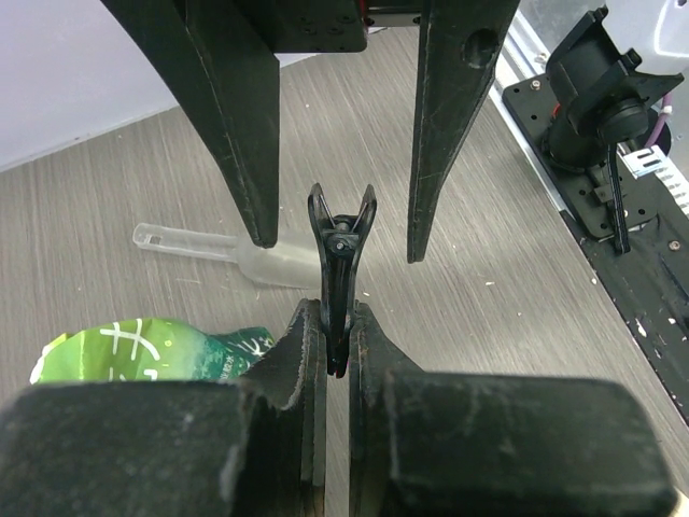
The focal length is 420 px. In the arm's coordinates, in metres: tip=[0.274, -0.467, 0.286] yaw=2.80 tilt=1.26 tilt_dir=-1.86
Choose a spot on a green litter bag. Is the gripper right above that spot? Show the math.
Green litter bag: pixel (142, 349)
Where the gripper would land: (335, 312)
Error right in the image: about -0.137 m
Error up in the image: about 0.006 m (measured parallel to the ground, though from here the point appears below the landing spot)
Image right, in the arm's axes = (cos(yaw), sin(yaw)) = (cos(2.80), sin(2.80)) = (-0.942, 0.335)
Image up, in the arm's axes = (-sin(yaw), cos(yaw)) = (-0.335, -0.942)
Move = error right * image right + error up * image up = -0.137 * (-0.942, 0.335) + 0.006 * (-0.335, -0.942) = (0.127, -0.052) m
New position = tip + move = (0.274, -0.467) + (0.127, -0.052) = (0.401, -0.519) m
Distance to move = sqrt(0.127^2 + (-0.052)^2) = 0.137 m
Lined up (within 0.02 m)? 0.137 >= 0.02, so no
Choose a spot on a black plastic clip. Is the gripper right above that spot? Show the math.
Black plastic clip: pixel (340, 234)
Where the gripper would land: (335, 312)
Error right in the image: about 0.005 m
Error up in the image: about 0.023 m
Image right, in the arm's axes = (cos(yaw), sin(yaw)) = (cos(2.80), sin(2.80)) = (-0.942, 0.335)
Image up, in the arm's axes = (-sin(yaw), cos(yaw)) = (-0.335, -0.942)
Move = error right * image right + error up * image up = 0.005 * (-0.942, 0.335) + 0.023 * (-0.335, -0.942) = (-0.012, -0.020) m
New position = tip + move = (0.274, -0.467) + (-0.012, -0.020) = (0.262, -0.487) m
Distance to move = sqrt((-0.012)^2 + (-0.020)^2) = 0.023 m
Lined up (within 0.02 m)? 0.023 >= 0.02, so no
